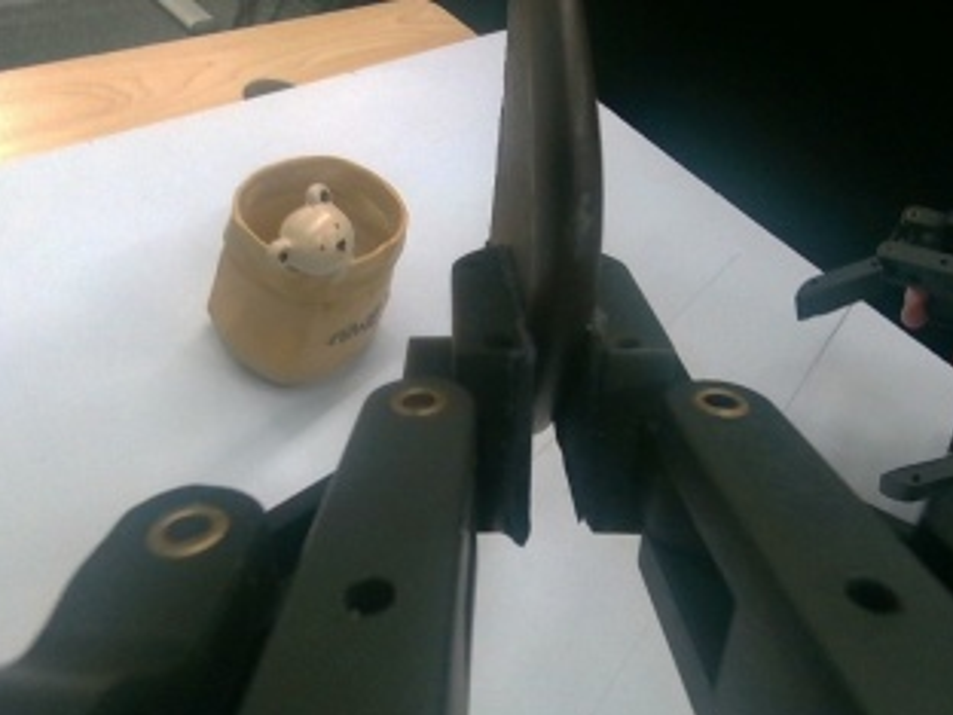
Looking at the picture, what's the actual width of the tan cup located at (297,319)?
About 7.1 cm.
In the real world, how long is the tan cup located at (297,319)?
About 10.5 cm.
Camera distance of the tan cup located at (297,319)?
About 28.3 cm.
